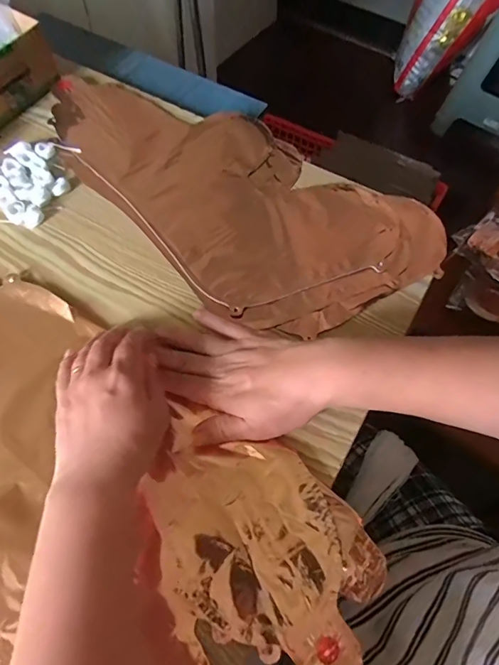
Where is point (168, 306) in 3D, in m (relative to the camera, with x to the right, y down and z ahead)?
(-0.077, -0.025, 0.415)

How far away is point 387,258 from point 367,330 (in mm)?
88

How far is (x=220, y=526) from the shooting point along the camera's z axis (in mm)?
330

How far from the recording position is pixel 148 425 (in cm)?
31.1

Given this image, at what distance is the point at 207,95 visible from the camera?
62.2 cm

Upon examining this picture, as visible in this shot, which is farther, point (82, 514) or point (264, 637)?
point (264, 637)

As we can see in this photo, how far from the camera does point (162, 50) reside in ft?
3.948

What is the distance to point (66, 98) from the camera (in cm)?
55.1

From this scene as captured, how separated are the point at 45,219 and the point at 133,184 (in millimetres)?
102

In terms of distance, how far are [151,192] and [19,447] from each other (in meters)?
0.296

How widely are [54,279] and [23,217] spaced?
0.088 meters

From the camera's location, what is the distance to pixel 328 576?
0.313m

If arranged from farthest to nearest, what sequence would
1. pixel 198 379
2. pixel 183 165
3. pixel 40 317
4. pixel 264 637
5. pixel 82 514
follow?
pixel 183 165
pixel 40 317
pixel 198 379
pixel 264 637
pixel 82 514

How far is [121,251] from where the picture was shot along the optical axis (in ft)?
1.470

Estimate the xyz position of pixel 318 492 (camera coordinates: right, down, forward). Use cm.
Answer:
(5.3, 12.3, 33.5)

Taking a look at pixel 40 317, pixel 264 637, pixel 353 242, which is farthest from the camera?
pixel 353 242

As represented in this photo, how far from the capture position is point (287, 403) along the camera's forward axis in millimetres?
327

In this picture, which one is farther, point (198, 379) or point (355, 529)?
point (198, 379)

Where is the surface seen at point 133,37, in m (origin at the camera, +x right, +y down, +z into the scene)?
(-0.311, -0.795, 1.171)

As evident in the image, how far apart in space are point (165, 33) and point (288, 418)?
1226mm

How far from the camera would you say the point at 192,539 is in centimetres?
32.5

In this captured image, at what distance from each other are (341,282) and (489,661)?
304 mm
